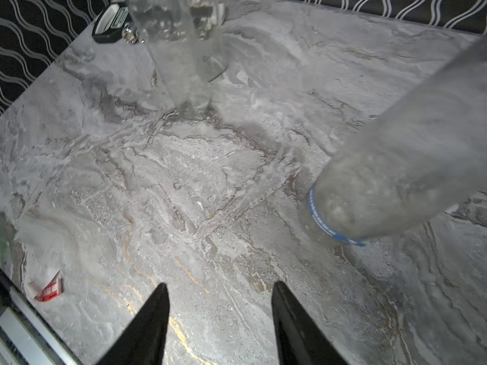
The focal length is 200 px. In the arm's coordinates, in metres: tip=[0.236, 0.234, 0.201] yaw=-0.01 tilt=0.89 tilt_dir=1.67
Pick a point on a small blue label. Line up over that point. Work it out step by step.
Small blue label: pixel (323, 226)
Going straight down, the gripper lands at: (241, 283)
Error right in the image ≈ 0.086 m
Error up in the image ≈ 0.052 m
Image right, in the arm's axes = (cos(yaw), sin(yaw)) = (cos(-0.01), sin(-0.01)) = (1.000, -0.010)
Image up, in the arm's axes = (-sin(yaw), cos(yaw)) = (0.010, 1.000)
Move = error right × image right + error up × image up = 0.086 × (1.000, -0.010) + 0.052 × (0.010, 1.000) = (0.087, 0.051) m
New position = tip + move = (0.236, 0.234) + (0.087, 0.051) = (0.323, 0.285) m
Distance to move = √(0.087² + 0.051²) = 0.101 m
Already lined up (within 0.02 m)? 0.101 ≥ 0.02, so no
